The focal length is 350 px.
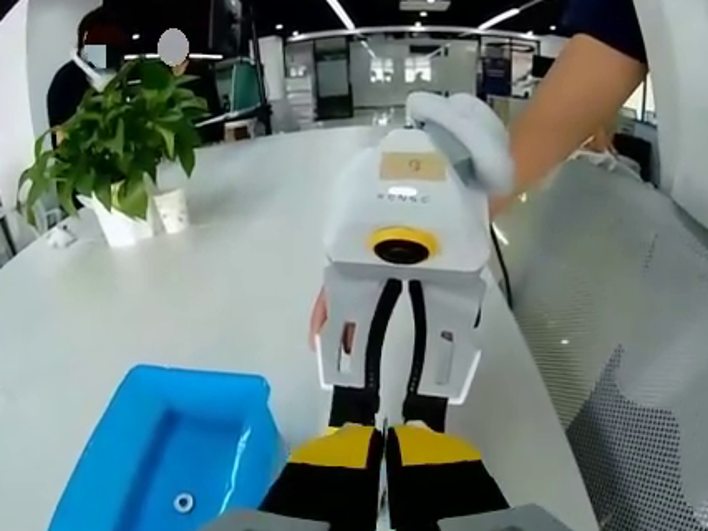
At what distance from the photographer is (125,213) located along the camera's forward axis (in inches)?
19.87

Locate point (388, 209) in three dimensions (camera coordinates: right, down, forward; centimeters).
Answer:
(1.3, -2.1, 13.0)

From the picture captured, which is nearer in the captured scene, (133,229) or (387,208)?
(387,208)

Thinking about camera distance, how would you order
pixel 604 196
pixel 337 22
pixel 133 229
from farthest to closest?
pixel 337 22 → pixel 133 229 → pixel 604 196

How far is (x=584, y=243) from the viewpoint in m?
0.279

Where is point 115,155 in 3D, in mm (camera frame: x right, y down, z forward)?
(-404, -184, 469)

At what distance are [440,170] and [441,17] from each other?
5.977m

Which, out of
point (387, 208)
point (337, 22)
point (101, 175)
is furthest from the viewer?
point (337, 22)

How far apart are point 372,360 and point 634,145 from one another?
13.345 ft

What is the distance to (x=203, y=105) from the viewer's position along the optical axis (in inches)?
22.78

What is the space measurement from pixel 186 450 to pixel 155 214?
0.515 m

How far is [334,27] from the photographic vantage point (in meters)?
4.734

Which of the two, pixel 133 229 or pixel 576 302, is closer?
pixel 576 302

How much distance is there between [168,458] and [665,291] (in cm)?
40.1

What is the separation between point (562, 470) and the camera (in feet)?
0.575

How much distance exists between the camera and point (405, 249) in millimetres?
141

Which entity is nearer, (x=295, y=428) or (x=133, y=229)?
(x=295, y=428)

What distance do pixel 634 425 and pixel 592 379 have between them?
2.35 inches

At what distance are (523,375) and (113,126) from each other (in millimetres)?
631

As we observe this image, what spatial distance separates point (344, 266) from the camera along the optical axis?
0.188m

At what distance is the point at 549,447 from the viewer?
7.66 inches

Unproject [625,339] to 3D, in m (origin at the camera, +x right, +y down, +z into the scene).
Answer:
(0.216, 0.059, 0.214)

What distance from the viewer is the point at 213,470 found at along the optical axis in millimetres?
204
